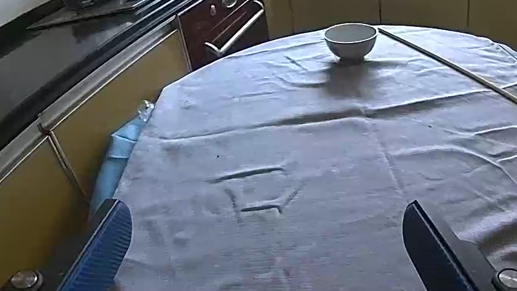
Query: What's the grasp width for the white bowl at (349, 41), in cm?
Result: 10.0 cm.
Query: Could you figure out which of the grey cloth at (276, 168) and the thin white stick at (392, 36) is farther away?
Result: The thin white stick.
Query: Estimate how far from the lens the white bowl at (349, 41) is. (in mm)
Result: 770 mm.
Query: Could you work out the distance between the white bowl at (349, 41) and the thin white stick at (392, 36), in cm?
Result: 14.4 cm.
